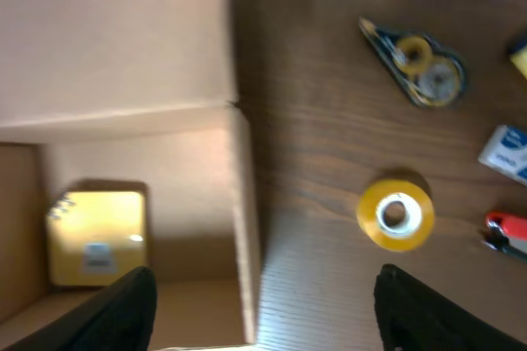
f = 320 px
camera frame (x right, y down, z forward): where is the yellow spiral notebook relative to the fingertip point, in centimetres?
(-13.8, 0.3, 16.8)
